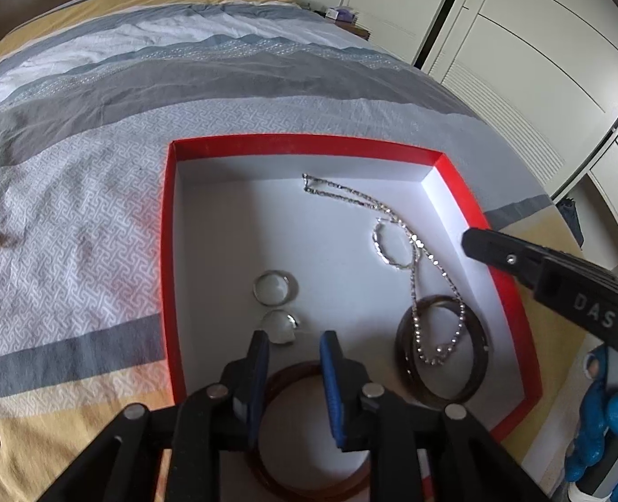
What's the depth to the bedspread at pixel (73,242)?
122 mm

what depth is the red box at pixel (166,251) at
104 mm

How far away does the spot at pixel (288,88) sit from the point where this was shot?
258 mm

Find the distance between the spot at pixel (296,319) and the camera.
140 mm

